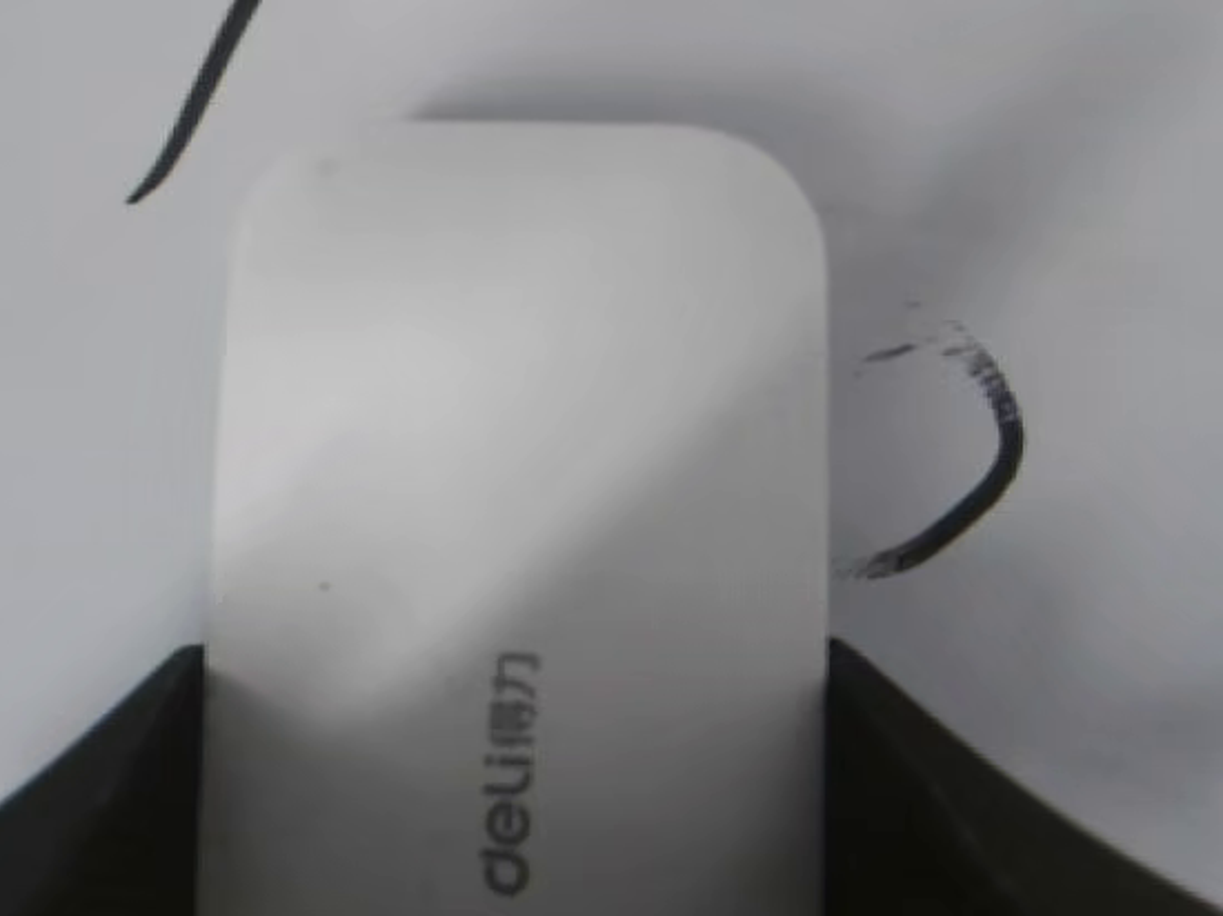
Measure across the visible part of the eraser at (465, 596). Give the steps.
Real span: about 5.8 cm
Opposite edges: (215, 591), (826, 604)
Apparent span = sqrt((826 - 215)^2 + (604 - 591)^2) = 611 px
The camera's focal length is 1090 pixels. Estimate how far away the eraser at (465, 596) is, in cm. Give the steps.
Depth = focal length * real span / apparent span = 1090 * 5.8 / 611 = 10.3 cm
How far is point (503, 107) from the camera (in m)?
0.154
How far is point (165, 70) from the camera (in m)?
0.155
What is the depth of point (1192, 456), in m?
0.151
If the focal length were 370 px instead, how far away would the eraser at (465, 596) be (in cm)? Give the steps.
Depth = focal length * real span / apparent span = 370 * 5.8 / 611 = 3.5 cm
